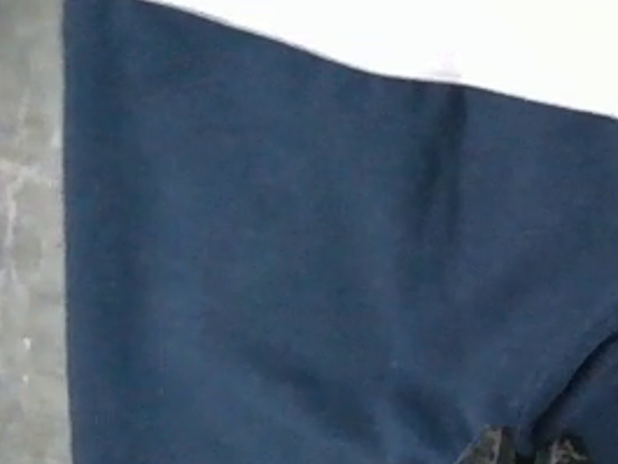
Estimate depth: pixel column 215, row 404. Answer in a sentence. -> It's roughly 20.7 centimeters from the lens.
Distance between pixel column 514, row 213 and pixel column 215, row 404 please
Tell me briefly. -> Looks like 7.6 centimeters.
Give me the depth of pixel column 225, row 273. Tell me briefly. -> Depth: 19.7 centimeters.
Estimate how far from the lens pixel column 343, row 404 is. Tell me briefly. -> Roughly 19.1 centimeters from the viewpoint.
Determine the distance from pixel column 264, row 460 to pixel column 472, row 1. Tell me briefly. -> Looks like 10.0 centimeters.
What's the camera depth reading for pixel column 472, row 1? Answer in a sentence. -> The camera is 15.7 centimeters from pixel column 472, row 1.
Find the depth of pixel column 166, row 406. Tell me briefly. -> 21.3 centimeters, roughly.
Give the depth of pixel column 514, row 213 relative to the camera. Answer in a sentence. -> It's roughly 16.4 centimeters from the lens.
